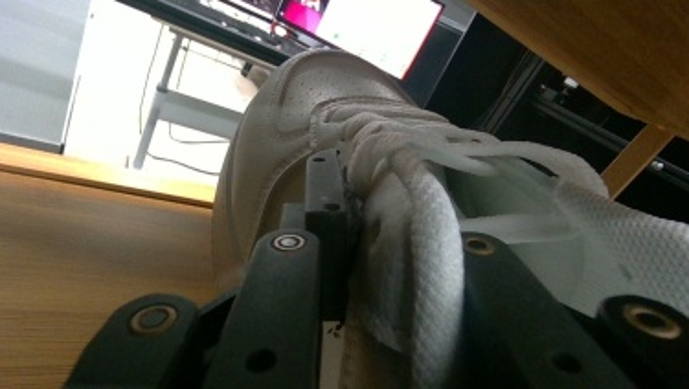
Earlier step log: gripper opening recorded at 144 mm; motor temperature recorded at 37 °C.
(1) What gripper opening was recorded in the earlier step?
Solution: The recorded gripper opening was 144 mm.
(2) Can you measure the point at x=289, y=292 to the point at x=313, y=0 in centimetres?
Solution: Just about 170.6 cm.
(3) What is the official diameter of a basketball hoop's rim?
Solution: The official inner diameter of a basketball rim is 18 inches, or approximately 45.7 centimetres.
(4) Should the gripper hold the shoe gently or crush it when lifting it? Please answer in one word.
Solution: Gently
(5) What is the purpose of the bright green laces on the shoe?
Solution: The laces are white, not green.
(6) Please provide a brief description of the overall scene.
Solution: A white lace-up shoe is positioned at the dark jaws of a gripper, close to the camera. Wooden surfaces are visible at the left and upper right, and a lit screen appears in the background at the top.
